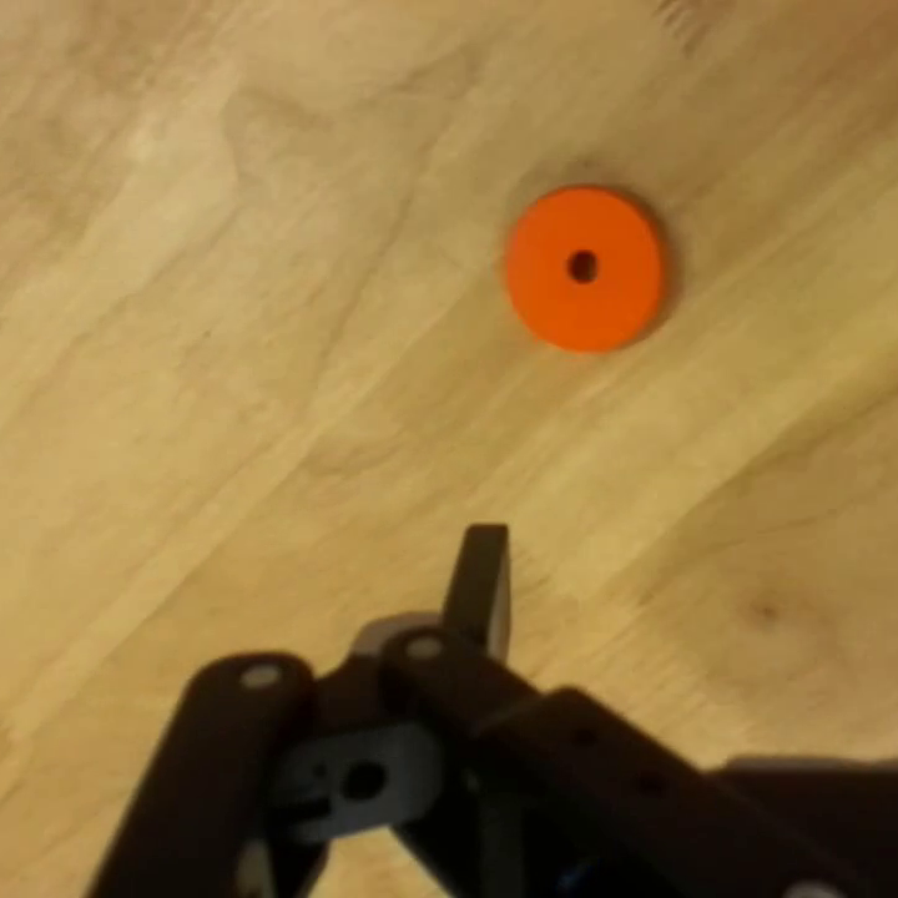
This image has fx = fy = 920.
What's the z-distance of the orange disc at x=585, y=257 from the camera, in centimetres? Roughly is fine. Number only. 21
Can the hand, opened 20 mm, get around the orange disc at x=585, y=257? no
